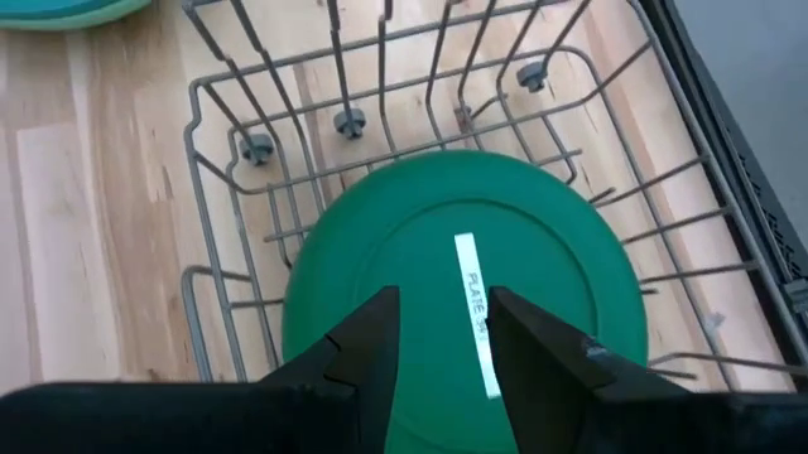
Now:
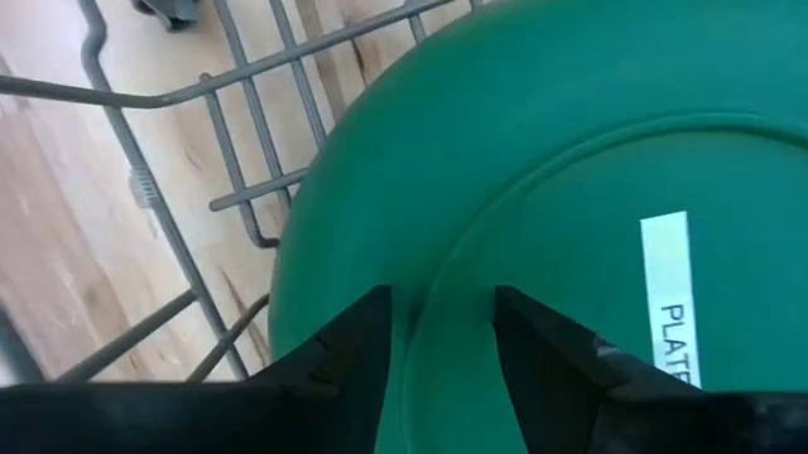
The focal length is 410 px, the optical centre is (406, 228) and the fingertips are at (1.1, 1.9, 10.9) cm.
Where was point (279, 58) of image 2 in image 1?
[305, 178]
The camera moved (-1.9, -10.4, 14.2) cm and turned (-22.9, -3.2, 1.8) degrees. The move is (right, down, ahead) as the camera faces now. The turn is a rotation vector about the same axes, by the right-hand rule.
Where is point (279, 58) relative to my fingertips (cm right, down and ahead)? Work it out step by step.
Same point in image 1: (305, 178)
Lens distortion: small
With the camera's turn undone = (305, 178) rotated by (22.9, 3.2, -1.8) degrees = (312, -2)
Disparity in y = -2 - 58 = -60 px
Pixels from centre = -2 - 228 = -230 px
Depth = (focal length * move down - pixels from centre * move ahead) / disparity = (410 * (-10.4) - (-230) * 14.2) / (-60) = (-4264 - (-3266)) / (-60) = -998 / (-60) = 16.6 cm
Right of the camera = (x - centre x) * depth / focal length = (279 - 406) * 16.6 / 410 = -5.1 cm
Down from the camera = (y - centre y) * depth / focal length = (58 - 228) * 16.6 / 410 = -6.9 cm
Offset = (right, down, depth) - fingertips = (-5.1, -6.9, 16.6) - (1.1, 1.9, 10.9) = (-6.2, -8.8, 5.7) cm
Would the fingertips close on that exact spot? no
